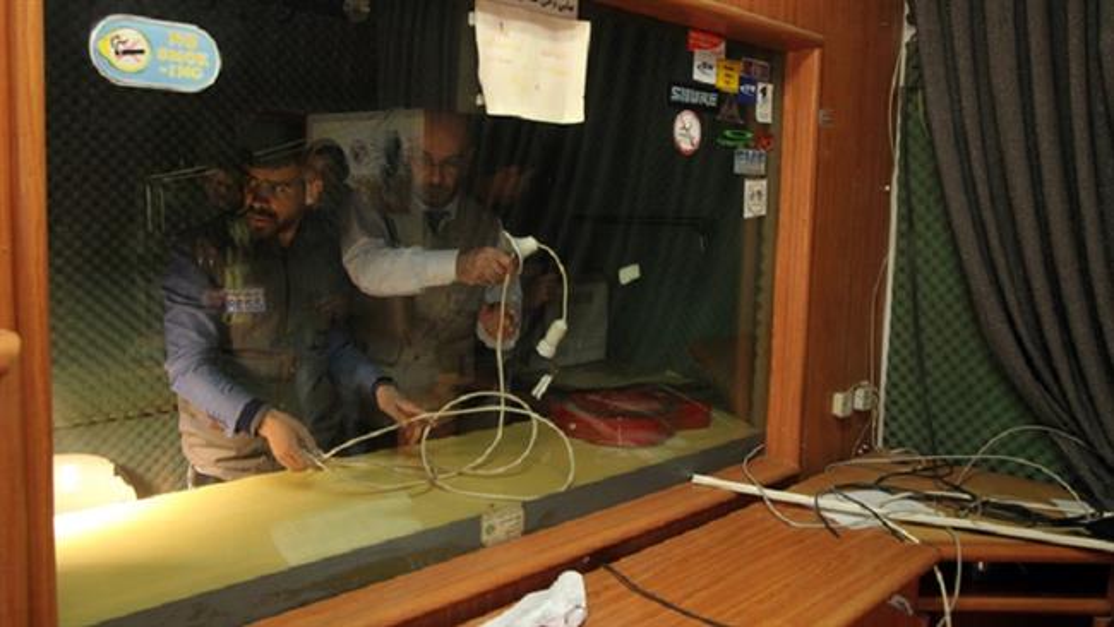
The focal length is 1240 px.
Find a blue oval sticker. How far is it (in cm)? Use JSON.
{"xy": [153, 53], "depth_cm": 223.5}
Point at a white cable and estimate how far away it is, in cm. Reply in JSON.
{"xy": [892, 233], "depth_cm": 364.4}
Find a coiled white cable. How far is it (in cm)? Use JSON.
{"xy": [451, 410], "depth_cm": 310.3}
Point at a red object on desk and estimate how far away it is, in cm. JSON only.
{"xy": [628, 415], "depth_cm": 324.0}
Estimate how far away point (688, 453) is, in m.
3.172
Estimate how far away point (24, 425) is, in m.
2.020
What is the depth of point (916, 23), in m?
3.445
